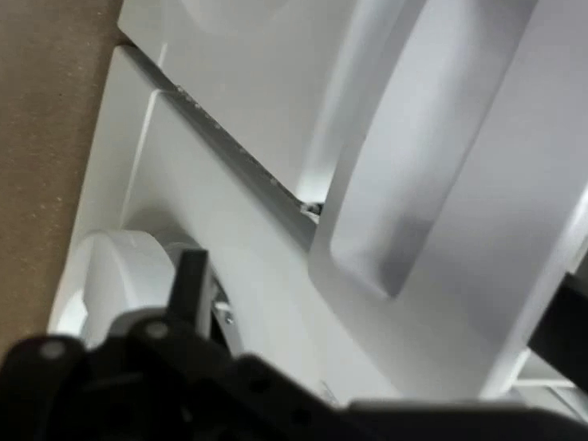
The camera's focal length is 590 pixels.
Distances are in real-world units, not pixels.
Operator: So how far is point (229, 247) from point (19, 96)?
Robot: About 48.7 centimetres.
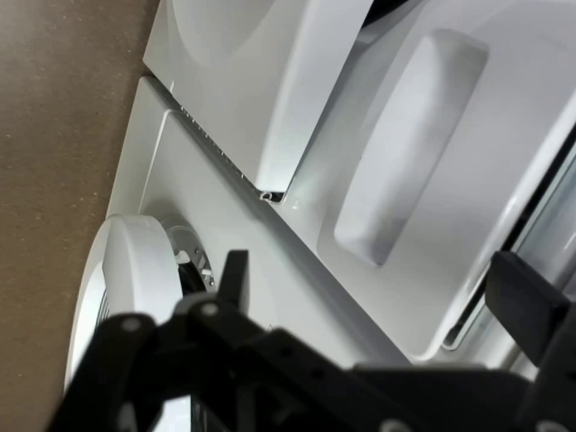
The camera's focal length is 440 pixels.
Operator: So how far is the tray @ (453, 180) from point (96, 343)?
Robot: About 14.9 centimetres.
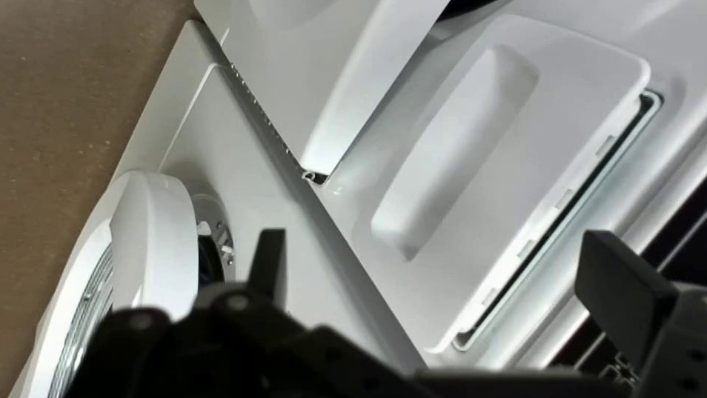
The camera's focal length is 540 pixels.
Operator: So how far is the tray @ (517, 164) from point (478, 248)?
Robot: About 3.9 centimetres.
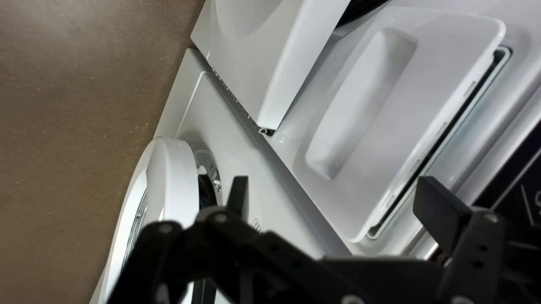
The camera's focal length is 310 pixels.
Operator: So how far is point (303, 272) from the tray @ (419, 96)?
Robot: About 14.3 centimetres.
